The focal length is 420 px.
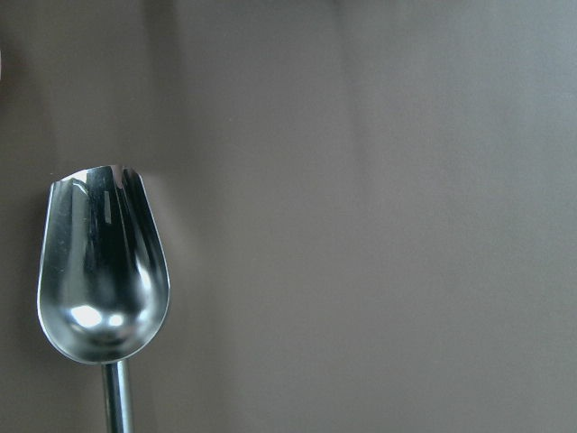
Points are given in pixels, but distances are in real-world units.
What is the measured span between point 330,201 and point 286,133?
2.57 inches

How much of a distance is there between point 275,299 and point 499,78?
251mm

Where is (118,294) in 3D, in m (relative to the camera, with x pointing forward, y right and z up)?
(0.316, -0.130, -0.060)

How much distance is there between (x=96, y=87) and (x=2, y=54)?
0.08m

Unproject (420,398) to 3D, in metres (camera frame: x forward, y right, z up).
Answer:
(0.346, 0.109, -0.152)

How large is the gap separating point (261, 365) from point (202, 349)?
50 millimetres

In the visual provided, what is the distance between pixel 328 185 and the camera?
33.6cm

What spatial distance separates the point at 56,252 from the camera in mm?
308

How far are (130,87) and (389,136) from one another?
20.9 centimetres

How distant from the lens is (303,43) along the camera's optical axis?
0.33 m

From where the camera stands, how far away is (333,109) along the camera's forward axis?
33.2cm

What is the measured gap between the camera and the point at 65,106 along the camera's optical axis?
330 mm

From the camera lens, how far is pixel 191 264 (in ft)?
1.11

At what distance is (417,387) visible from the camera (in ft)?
1.13

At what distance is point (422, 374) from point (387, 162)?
17.7 cm

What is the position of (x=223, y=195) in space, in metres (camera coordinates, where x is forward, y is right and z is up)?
(0.336, -0.054, 0.016)

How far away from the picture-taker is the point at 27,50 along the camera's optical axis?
328 mm

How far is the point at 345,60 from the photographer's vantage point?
0.33 m
